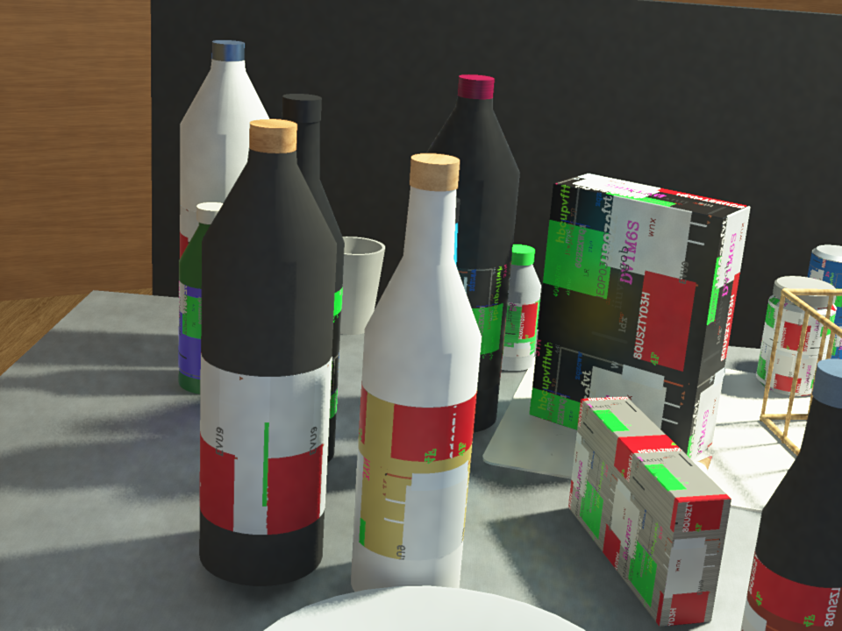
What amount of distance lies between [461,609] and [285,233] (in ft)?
0.880

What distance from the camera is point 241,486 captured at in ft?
2.673

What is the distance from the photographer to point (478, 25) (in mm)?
1548

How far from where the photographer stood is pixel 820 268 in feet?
4.124

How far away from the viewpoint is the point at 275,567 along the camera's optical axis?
836 mm

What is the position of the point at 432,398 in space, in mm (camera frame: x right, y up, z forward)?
(7, -52, 770)

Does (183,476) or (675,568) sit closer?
(675,568)

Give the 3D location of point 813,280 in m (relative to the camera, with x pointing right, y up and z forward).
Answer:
(0.397, 0.035, 1.237)

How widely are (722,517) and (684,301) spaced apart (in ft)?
0.861

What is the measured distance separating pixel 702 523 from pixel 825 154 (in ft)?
2.956

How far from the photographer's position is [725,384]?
1.250 m

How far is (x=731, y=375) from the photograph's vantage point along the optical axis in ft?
4.184

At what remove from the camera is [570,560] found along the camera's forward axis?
900mm

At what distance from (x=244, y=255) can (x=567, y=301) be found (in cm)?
40.6

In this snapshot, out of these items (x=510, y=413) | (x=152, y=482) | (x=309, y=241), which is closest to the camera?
(x=309, y=241)

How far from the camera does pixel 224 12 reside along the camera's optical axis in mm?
1566

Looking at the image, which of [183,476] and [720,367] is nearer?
[183,476]
